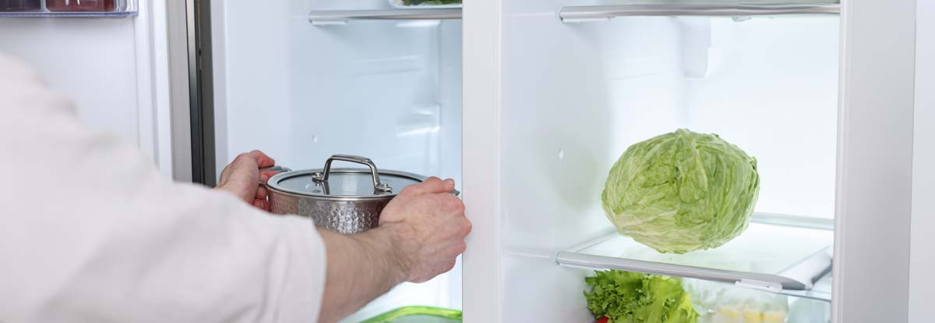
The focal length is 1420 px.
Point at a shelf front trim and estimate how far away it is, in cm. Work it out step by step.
Pixel: (379, 15)
Edges: (308, 18), (460, 12)
Apparent size = sqrt((460 - 308)^2 + (18 - 12)^2) = 152 px
Actual size: about 20.7 cm
Distance from the camera = focal length * actual size / apparent size = 1420 * 20.7 / 152 = 193.4 cm
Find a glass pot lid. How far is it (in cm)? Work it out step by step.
Pixel: (345, 181)
Edges: (266, 182), (424, 179)
Apparent size = sqrt((424 - 266)^2 + (182 - 179)^2) = 158 px
Actual size: about 19.6 cm
Distance from the camera = focal length * actual size / apparent size = 1420 * 19.6 / 158 = 176.2 cm
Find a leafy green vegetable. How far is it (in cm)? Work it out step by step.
Pixel: (682, 191)
Edges: (600, 196), (757, 186)
Apparent size = sqrt((757 - 600)^2 + (196 - 186)^2) = 157 px
Actual size: about 19.4 cm
Distance from the camera = focal length * actual size / apparent size = 1420 * 19.4 / 157 = 175.5 cm
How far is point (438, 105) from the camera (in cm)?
222.8
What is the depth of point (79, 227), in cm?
124.5
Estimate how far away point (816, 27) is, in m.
1.948
